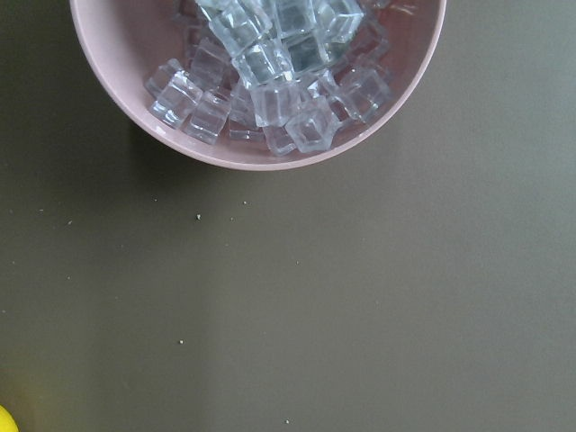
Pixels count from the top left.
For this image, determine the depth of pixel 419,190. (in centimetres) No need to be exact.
The depth is 33 cm.
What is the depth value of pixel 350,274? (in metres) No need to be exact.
It's about 0.33 m away.
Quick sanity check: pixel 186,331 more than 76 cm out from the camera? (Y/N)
N
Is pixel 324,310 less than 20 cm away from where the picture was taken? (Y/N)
N
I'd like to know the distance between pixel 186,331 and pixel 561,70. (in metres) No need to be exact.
About 0.36 m apart.
